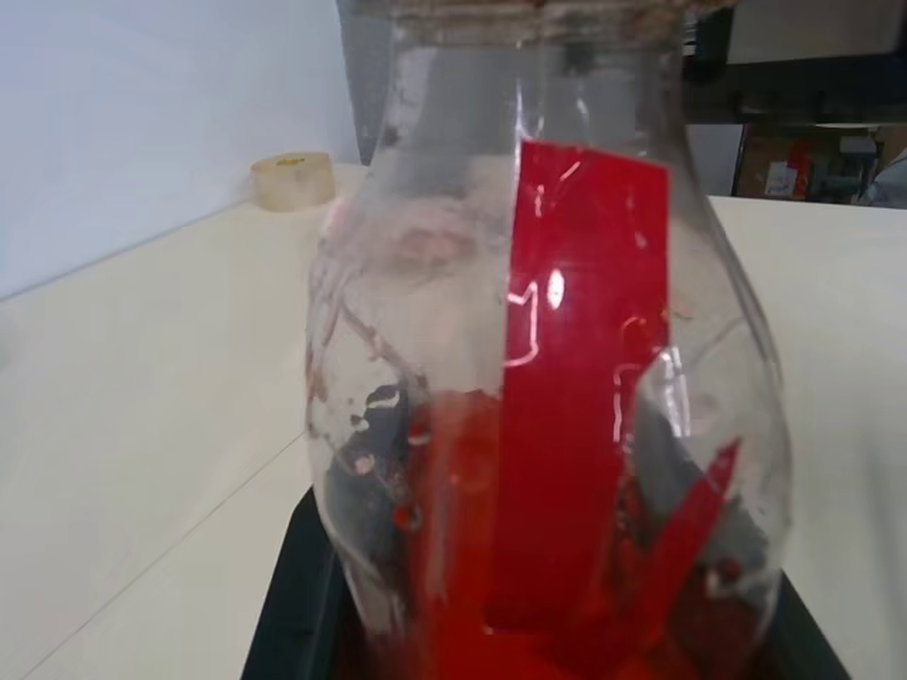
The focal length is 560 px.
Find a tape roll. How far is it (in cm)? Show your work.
Pixel: (291, 183)
Edge pixels: (253, 189), (331, 173)
Apparent size = √((331 - 253)² + (189 - 173)²) = 80 px
Real size ≈ 9.8 cm
Depth = focal length × real size / apparent size = 560 × 9.8 / 80 = 68.6 cm
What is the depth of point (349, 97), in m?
0.910
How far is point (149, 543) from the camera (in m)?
0.269
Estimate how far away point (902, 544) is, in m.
0.231
